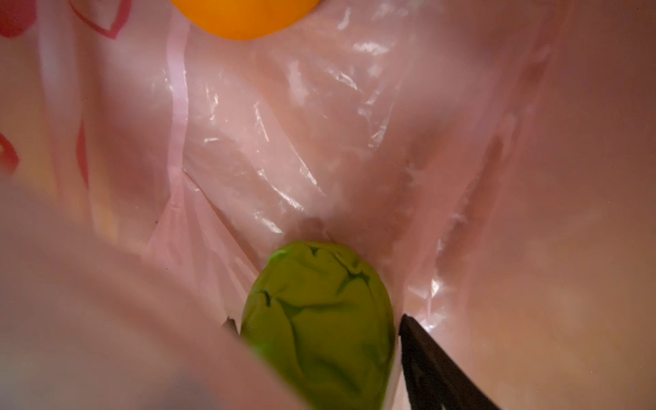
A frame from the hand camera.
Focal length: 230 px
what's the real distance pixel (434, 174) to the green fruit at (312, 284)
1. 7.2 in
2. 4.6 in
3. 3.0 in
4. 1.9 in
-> 3. 3.0 in
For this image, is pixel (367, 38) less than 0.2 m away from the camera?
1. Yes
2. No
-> 1. Yes
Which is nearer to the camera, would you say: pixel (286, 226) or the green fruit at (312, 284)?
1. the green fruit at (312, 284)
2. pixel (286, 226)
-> 1. the green fruit at (312, 284)
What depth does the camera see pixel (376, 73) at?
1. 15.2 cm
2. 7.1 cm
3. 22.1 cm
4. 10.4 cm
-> 4. 10.4 cm
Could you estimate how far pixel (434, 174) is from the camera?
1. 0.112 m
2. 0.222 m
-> 1. 0.112 m
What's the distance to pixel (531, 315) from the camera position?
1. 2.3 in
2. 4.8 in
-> 2. 4.8 in
